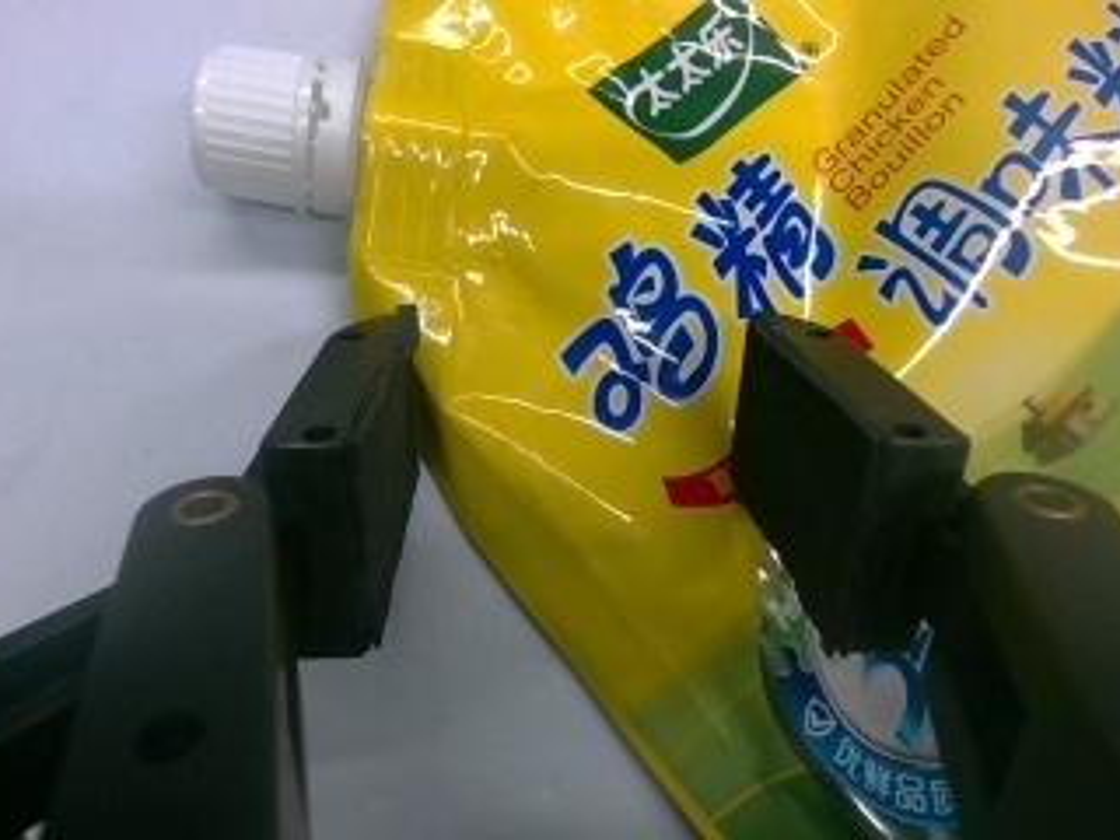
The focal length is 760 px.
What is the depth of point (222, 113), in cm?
10.1
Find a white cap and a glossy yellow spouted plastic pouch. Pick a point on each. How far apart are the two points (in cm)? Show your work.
White cap: pixel (278, 99), depth ≈ 10.2 cm
Glossy yellow spouted plastic pouch: pixel (957, 176), depth ≈ 9.5 cm
Offset in the image plane ≈ 8.8 cm
Depth offset = 10.2 - 9.5 = 0.7 cm
Distance = √(offset in the image plane² + depth offset²) = √(8.8² + 0.7²) = 8.8 cm
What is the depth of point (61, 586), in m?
0.095
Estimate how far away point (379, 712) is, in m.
0.096
